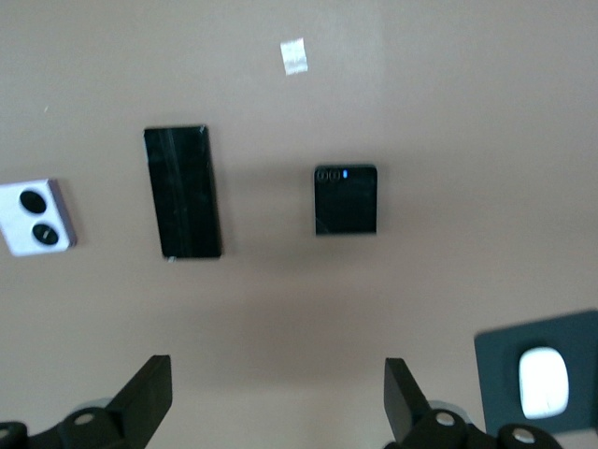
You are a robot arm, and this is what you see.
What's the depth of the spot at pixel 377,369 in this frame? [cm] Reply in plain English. Relative to the camera, the spot at pixel 377,369 sits at a depth of 49.9 cm.
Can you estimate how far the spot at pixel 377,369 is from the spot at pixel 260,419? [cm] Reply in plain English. In the real scene, the spot at pixel 260,419 and the spot at pixel 377,369 are separated by 19.3 cm, point to point.
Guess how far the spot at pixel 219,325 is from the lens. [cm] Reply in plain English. The spot at pixel 219,325 has a depth from the camera of 48.3 cm.
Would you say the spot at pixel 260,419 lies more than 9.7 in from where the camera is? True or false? true
